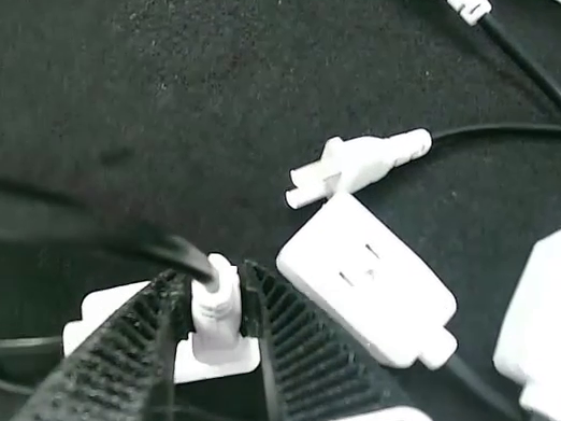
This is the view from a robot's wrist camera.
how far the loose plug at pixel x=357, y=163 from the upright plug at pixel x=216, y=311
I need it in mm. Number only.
69
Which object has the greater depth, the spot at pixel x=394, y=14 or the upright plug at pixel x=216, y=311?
spot at pixel x=394, y=14
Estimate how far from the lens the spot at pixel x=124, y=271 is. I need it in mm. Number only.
159
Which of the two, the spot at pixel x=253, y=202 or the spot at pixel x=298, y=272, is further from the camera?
spot at pixel x=253, y=202
